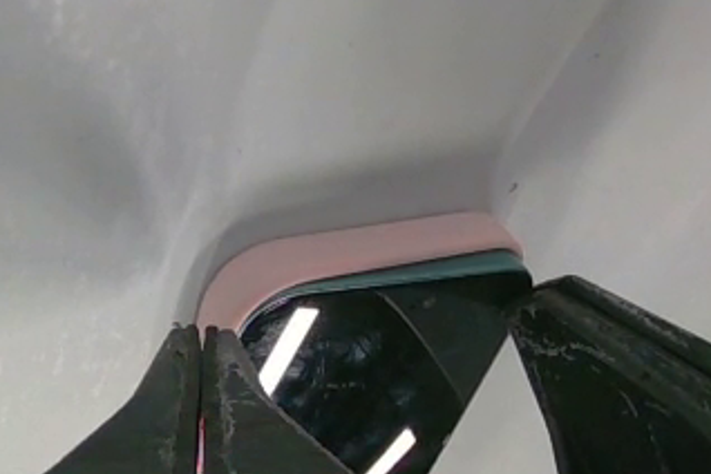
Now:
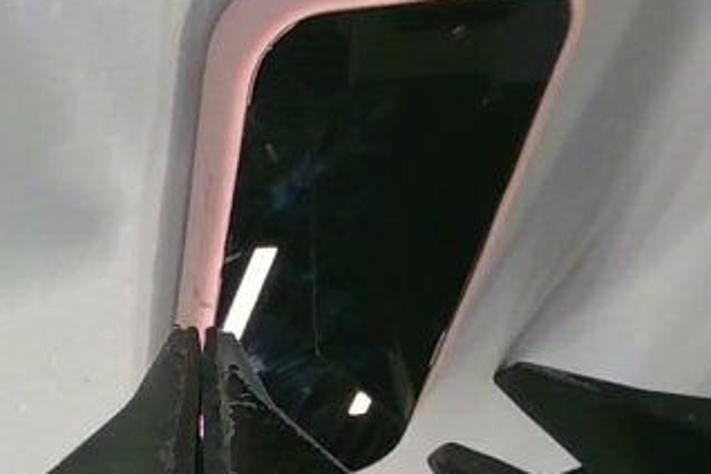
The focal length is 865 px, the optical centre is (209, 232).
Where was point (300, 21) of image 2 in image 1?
[285, 290]
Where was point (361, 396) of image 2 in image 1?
out of view
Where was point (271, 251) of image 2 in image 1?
hidden
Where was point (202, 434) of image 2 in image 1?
on the gripper
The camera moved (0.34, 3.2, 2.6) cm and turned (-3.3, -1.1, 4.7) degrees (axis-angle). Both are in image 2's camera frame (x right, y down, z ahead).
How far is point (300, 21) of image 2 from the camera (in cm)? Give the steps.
In image 1: (285, 290)
Lens distortion: small
With the camera's turn undone = (285, 290) rotated by (3.3, 1.1, -4.7) degrees = (304, 233)
Parallax in y = 233 − 21 = 212 px
Pixels from centre = 233 − 232 = 1 px
Depth = (focal length × move down − pixels from centre × move ahead) / parallax = (865 × 3.2 − 1 × 2.6) / 212 = (2768 − 2.6) / 212 = 2765.4 / 212 = 13.0 cm
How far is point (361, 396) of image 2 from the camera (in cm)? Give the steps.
In image 1: out of view, so can't triangulate
Estimated depth ≈ 21.5 cm
